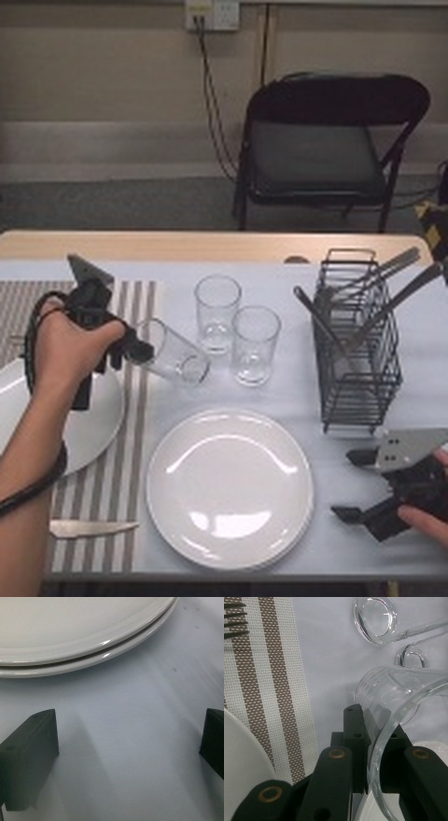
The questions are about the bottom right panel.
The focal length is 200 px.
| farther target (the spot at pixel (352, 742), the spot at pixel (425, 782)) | the spot at pixel (352, 742) |
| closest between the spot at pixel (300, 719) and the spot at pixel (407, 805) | the spot at pixel (407, 805) |
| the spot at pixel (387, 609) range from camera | 212 mm |
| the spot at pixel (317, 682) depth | 177 mm |
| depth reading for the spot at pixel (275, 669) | 158 mm |
